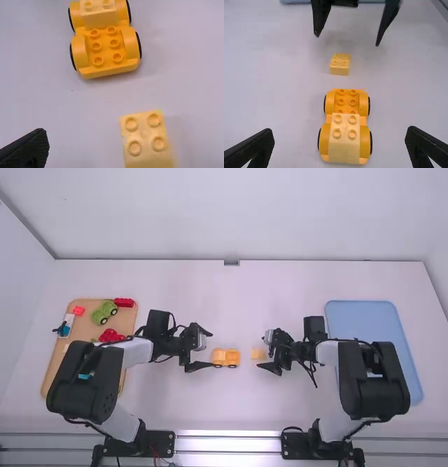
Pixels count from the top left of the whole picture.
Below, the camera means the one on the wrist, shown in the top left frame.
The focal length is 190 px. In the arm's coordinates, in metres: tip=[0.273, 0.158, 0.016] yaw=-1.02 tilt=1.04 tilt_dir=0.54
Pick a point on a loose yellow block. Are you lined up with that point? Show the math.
Loose yellow block: pixel (149, 163)
Spot straight below the gripper: (136, 148)
Error right in the image ≈ 0.008 m
Error up in the image ≈ -0.008 m
Image right, in the arm's axes = (cos(yaw), sin(yaw)) = (cos(-1.02), sin(-1.02)) = (0.523, -0.852)
Image up, in the arm's axes = (-sin(yaw), cos(yaw)) = (0.852, 0.523)
Move = error right · image right + error up · image up = 0.008 · (0.523, -0.852) + (-0.008) · (0.852, 0.523) = (-0.003, -0.011) m
Target = tip + move = (0.273, 0.158) + (-0.003, -0.011) = (0.270, 0.147) m
Distance to move = √((-0.003)² + (-0.011)²) = 0.011 m
Lined up (within 0.02 m)? 0.011 < 0.02, so yes
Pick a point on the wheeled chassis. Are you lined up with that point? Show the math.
Wheeled chassis: pixel (107, 54)
Spot straight below the gripper: (136, 148)
Error right in the image ≈ -0.025 m
Error up in the image ≈ 0.078 m
Image right, in the arm's axes = (cos(yaw), sin(yaw)) = (cos(-1.02), sin(-1.02)) = (0.523, -0.852)
Image up, in the arm's axes = (-sin(yaw), cos(yaw)) = (0.852, 0.523)
Move = error right · image right + error up · image up = -0.025 · (0.523, -0.852) + 0.078 · (0.852, 0.523) = (0.053, 0.062) m
Target = tip + move = (0.273, 0.158) + (0.053, 0.062) = (0.326, 0.220) m
Distance to move = √(0.053² + 0.062²) = 0.082 m
Lined up (within 0.02 m)? 0.082 ≥ 0.02, so no
